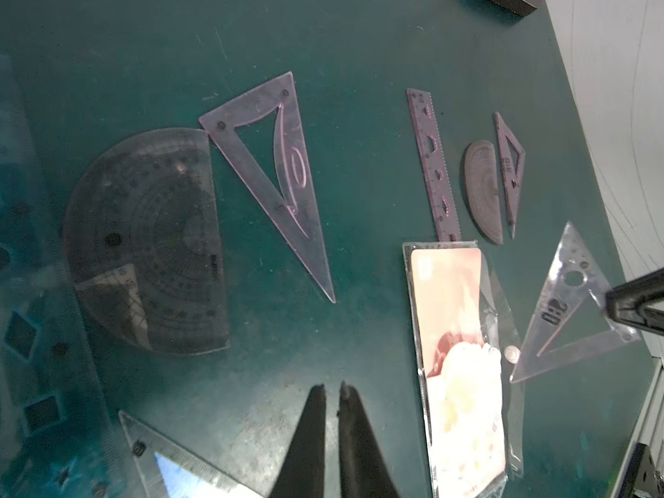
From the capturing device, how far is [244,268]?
0.154 meters

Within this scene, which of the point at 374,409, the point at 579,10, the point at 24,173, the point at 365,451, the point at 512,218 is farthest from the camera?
the point at 579,10

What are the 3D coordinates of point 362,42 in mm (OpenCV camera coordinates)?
(22, -142, 223)

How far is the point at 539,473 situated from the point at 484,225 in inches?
8.10

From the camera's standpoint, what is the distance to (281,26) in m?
0.184

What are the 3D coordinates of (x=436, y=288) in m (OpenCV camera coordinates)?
(0.077, 0.027, 0.232)

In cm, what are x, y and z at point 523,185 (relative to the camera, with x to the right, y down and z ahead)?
(21.5, -6.7, 34.4)

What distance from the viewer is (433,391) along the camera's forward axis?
21.6 cm

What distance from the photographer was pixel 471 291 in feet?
0.845

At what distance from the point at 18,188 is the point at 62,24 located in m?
0.066

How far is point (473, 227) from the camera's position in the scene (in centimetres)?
27.3

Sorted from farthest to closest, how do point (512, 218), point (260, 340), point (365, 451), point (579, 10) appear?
point (579, 10)
point (512, 218)
point (260, 340)
point (365, 451)

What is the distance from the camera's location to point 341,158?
0.647 ft

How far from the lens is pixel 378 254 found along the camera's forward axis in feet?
0.673

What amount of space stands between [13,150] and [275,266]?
0.352ft

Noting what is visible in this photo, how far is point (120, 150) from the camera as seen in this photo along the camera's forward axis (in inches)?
5.12

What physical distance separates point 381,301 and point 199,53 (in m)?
0.165

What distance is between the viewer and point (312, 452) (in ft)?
0.239

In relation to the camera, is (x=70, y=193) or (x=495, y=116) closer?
(x=70, y=193)

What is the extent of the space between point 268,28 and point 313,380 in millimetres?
188

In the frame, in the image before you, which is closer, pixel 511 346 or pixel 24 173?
pixel 24 173

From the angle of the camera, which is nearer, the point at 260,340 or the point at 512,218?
the point at 260,340

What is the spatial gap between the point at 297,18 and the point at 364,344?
7.62 inches
